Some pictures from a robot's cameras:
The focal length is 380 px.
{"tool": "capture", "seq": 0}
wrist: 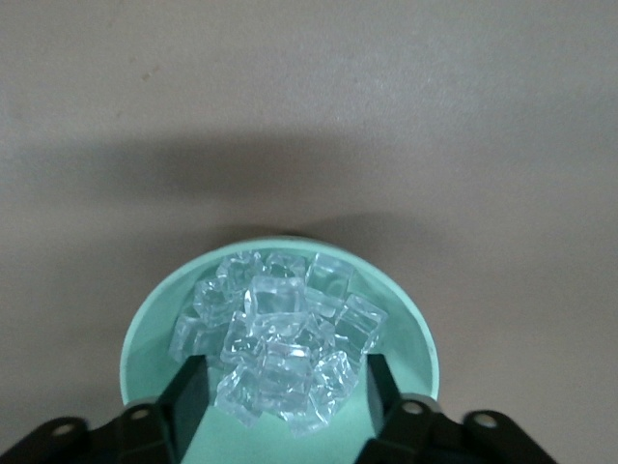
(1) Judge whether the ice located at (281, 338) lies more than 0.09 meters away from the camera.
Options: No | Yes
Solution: Yes
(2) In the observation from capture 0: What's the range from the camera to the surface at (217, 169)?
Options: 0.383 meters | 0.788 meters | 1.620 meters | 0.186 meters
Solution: 0.186 meters
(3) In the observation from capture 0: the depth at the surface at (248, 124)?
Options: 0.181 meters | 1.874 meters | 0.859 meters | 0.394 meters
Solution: 0.181 meters
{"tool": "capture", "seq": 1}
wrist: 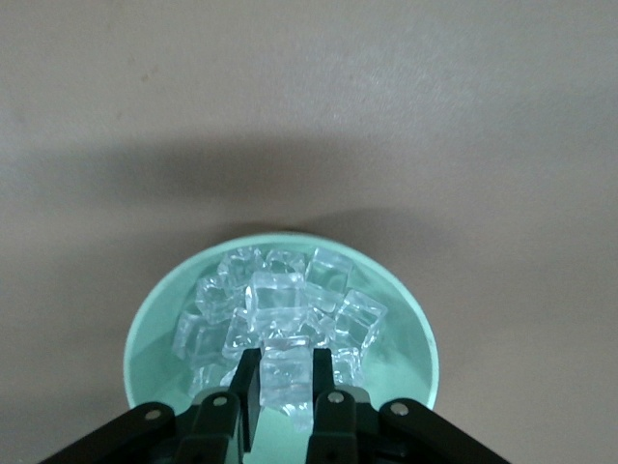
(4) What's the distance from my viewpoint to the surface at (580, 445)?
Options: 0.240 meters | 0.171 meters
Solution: 0.240 meters
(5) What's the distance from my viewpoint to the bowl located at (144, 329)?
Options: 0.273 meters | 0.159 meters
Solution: 0.159 meters
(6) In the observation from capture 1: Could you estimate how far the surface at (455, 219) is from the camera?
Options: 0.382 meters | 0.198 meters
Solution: 0.198 meters
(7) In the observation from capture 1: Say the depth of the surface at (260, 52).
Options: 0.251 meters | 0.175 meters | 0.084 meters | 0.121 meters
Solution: 0.175 meters
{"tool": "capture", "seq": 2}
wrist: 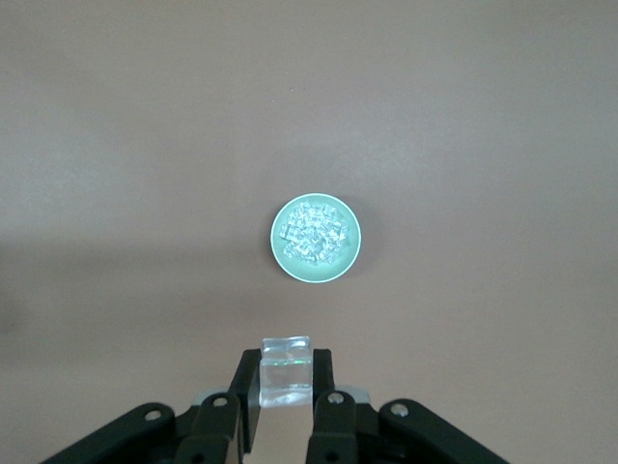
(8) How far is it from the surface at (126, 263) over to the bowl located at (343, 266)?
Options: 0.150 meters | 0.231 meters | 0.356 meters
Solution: 0.356 meters
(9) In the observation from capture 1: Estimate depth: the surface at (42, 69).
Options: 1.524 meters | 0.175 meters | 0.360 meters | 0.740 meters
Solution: 0.175 meters
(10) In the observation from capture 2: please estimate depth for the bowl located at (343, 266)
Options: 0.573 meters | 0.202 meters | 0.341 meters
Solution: 0.573 meters
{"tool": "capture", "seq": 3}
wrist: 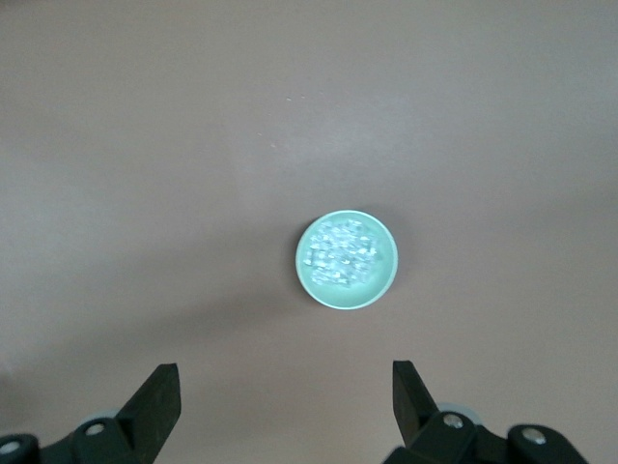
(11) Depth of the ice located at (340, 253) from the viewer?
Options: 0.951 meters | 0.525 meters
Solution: 0.525 meters
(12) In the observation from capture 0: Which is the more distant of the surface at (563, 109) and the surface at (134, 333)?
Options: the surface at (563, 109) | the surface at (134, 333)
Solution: the surface at (563, 109)
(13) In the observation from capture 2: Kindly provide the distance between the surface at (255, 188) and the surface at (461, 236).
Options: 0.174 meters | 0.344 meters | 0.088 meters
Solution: 0.344 meters
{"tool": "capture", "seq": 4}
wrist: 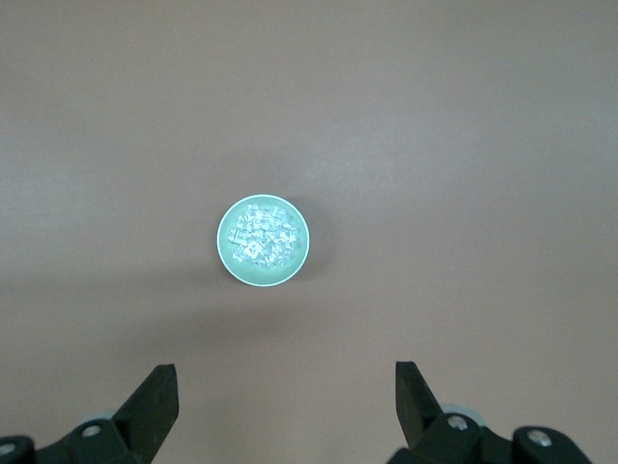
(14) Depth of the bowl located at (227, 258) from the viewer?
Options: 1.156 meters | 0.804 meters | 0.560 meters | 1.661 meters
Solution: 0.560 meters
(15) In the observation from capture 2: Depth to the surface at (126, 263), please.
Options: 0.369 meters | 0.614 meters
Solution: 0.614 meters
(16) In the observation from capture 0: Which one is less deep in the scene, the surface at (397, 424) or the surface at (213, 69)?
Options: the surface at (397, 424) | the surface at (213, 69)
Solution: the surface at (397, 424)
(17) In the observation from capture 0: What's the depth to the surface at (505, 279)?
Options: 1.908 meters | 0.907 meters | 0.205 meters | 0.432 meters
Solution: 0.205 meters
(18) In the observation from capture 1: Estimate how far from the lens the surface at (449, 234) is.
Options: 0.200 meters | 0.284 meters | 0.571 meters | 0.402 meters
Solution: 0.200 meters
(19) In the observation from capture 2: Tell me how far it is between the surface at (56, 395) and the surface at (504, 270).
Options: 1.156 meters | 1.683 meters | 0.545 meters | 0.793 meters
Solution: 0.793 meters
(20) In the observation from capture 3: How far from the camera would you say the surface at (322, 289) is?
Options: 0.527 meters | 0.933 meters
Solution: 0.527 meters
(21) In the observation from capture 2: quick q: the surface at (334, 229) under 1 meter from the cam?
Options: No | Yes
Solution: Yes
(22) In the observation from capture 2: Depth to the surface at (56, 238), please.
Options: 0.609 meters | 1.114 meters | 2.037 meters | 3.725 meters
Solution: 0.609 meters
